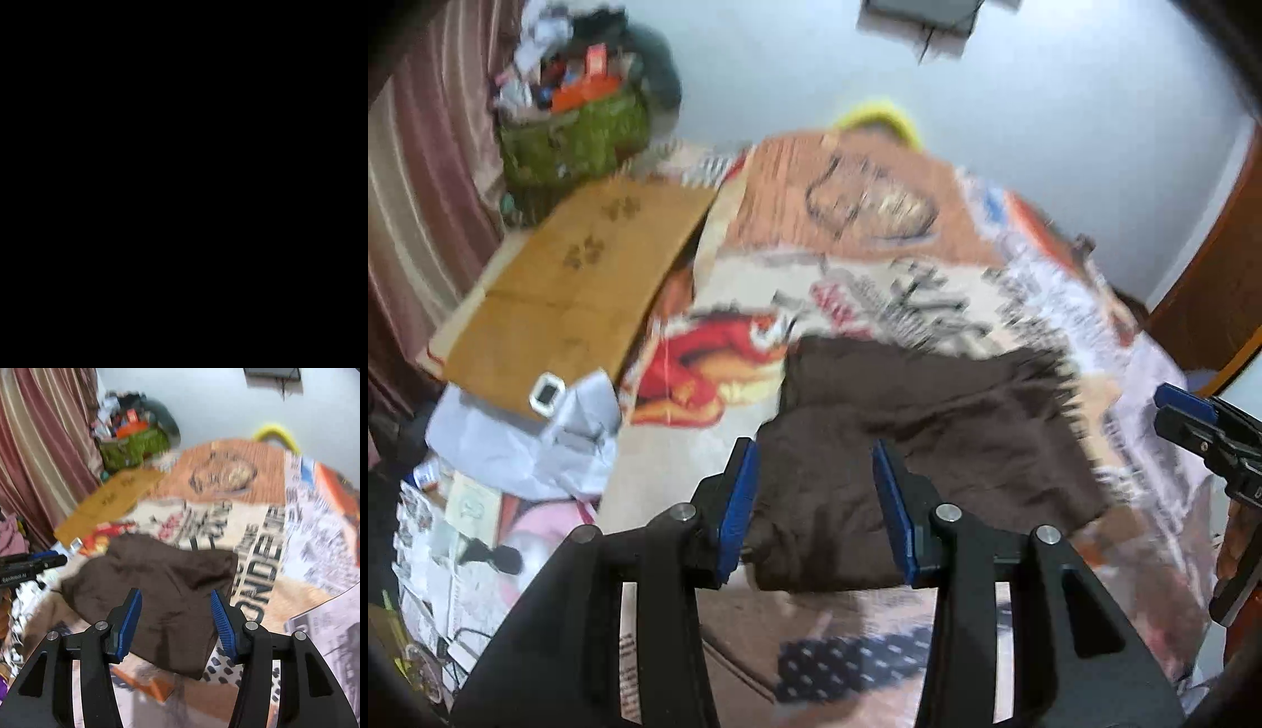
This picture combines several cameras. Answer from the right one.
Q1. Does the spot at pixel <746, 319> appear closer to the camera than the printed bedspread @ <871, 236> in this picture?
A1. Yes

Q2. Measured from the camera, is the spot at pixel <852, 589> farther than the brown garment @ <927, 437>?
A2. No

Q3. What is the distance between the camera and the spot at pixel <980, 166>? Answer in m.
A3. Maybe 1.228 m.

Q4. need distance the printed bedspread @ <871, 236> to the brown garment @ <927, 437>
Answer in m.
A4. Close to 0.382 m.

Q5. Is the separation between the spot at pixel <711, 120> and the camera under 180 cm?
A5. Yes

